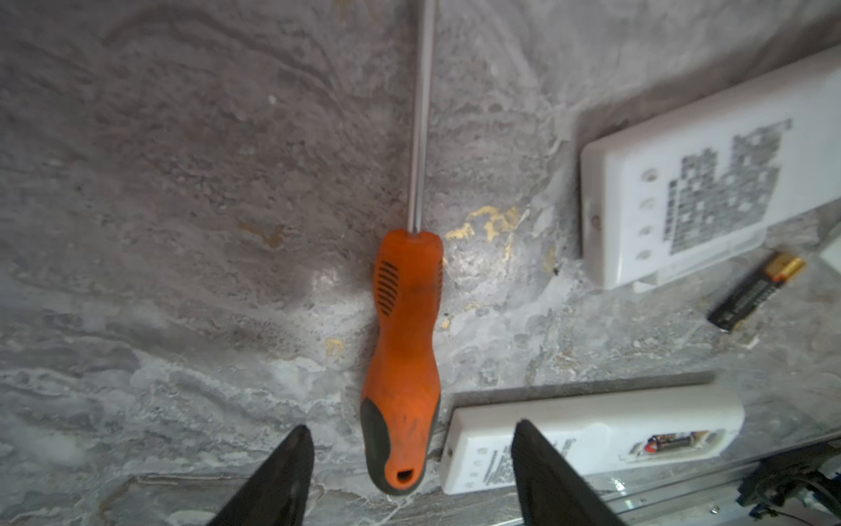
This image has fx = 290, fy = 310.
- fingertip-to-screwdriver at (401,391) displacement (centimeters; use signs: + is left and up and forward): (+0, +1, +1)
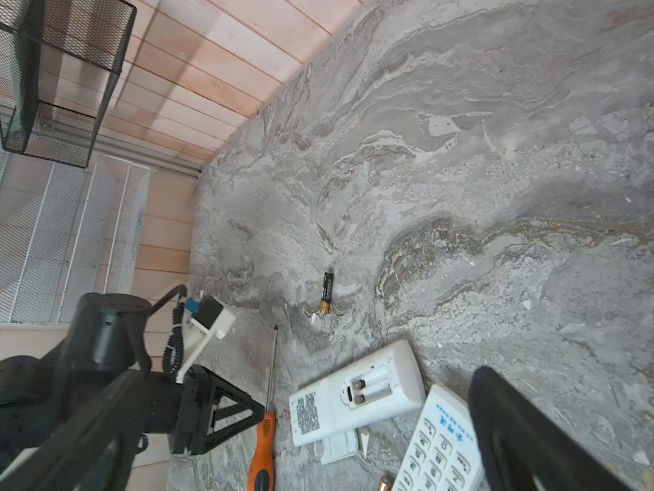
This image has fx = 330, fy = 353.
- fingertip-to-screwdriver at (262,464) displacement (centimeters; positive means left and up and forward): (+5, -37, +16)
